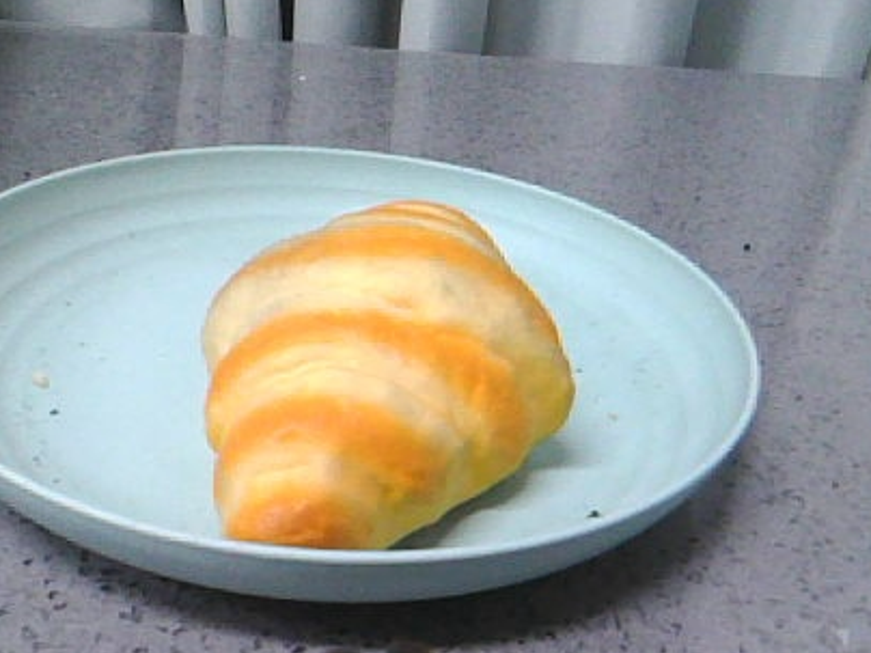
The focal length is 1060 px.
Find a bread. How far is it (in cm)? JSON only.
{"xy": [378, 388], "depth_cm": 20.2}
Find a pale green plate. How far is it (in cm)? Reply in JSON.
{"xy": [35, 358], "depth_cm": 26.3}
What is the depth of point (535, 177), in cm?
41.4
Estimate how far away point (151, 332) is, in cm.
27.9
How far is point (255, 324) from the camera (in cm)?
22.2
